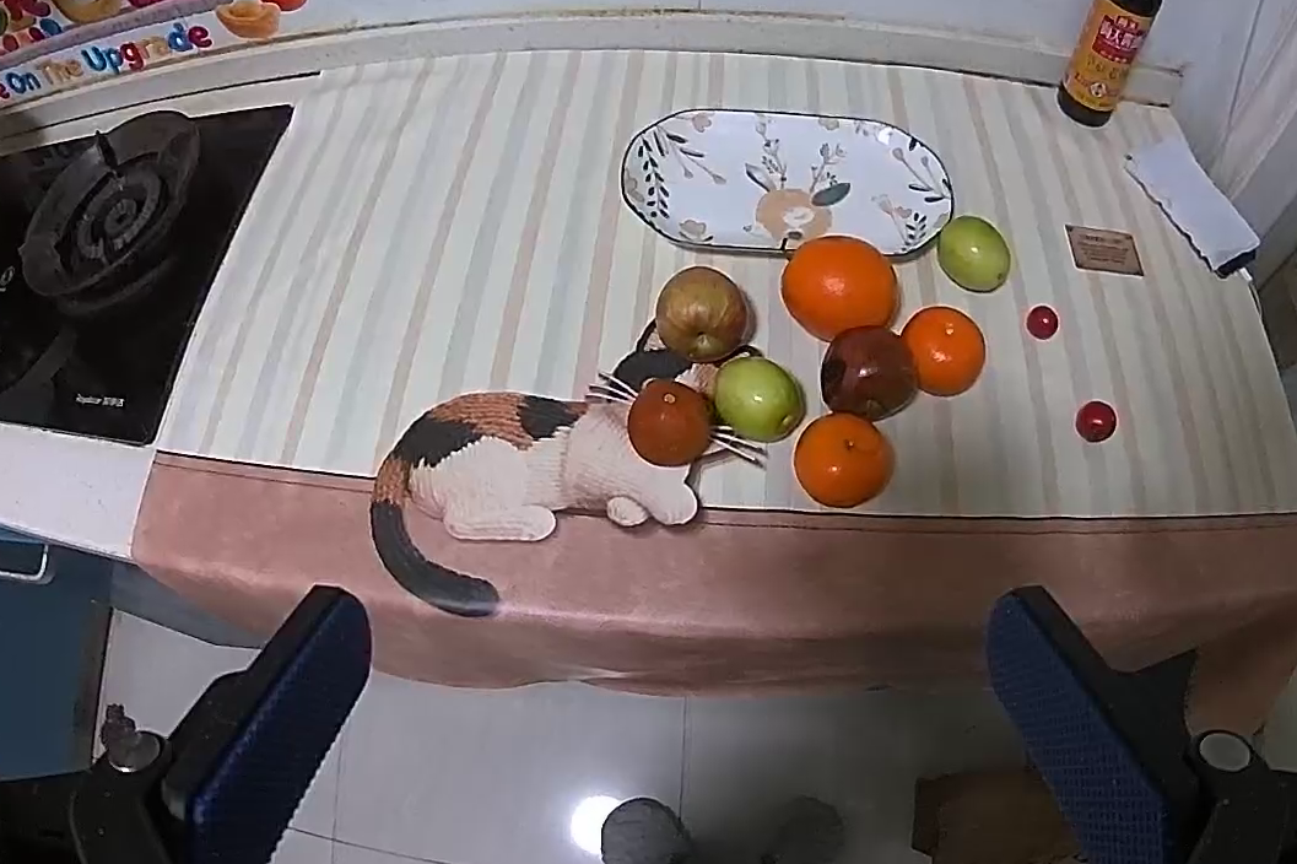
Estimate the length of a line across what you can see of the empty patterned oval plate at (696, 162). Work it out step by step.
Physical size ≈ 28.4 cm
Edges: (618, 176), (954, 191)
Apparent size = √((954 - 618)² + (191 - 176)²) = 336 px
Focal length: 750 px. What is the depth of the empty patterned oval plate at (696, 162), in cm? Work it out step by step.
Depth = focal length × physical size / apparent size = 750 × 28.4 / 336 = 63.4 cm
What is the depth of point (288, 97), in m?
0.720
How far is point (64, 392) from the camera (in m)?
0.542
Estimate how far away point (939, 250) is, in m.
0.564
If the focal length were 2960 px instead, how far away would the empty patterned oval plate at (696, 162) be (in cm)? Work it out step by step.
Depth = focal length × physical size / apparent size = 2960 × 28.4 / 336 = 250.2 cm
